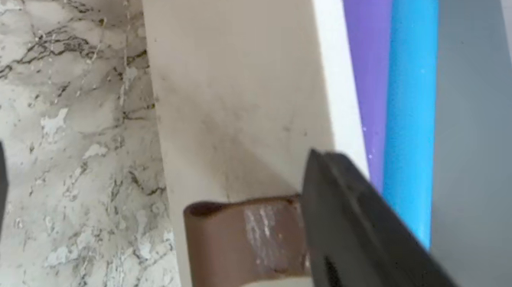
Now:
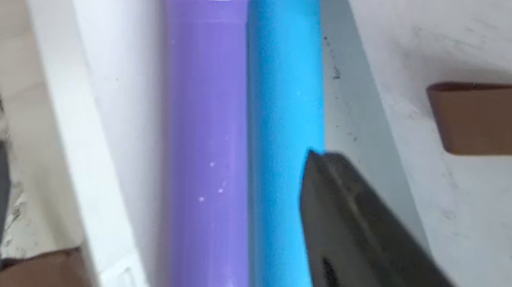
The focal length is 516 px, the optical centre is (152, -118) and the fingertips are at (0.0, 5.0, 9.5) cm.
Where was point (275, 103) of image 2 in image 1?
[399, 78]
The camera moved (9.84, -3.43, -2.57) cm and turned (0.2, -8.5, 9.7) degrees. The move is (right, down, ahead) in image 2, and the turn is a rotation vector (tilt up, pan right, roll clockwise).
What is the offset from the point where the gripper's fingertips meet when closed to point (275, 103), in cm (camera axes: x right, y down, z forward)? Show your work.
Match in image 1: (399, 78)
Lens distortion: small
Corrected for the turn = (399, 78) rotated by (-0.2, 8.5, -9.7) degrees = (535, 43)
Disparity in x = 535 - 275 = 260 px
Pixels from centre = 535 - 152 = 383 px
Depth = (focal length · move right - pixels from centre · move ahead) / disparity = (516 · 9.84 - 383 · (-2.57)) / 260 = (5077.44 - (-984.31)) / 260 = 6061.75 / 260 = 23.3 cm
Right of the camera ≈ 5.6 cm
Down from the camera ≈ 9.3 cm
From the fingertips = (right, down, depth) - fingertips = (5.6, 9.3, 23.3) - (0.0, 5.0, 9.5) = (5.6, 4.3, 13.8) cm
Between the fingers? no
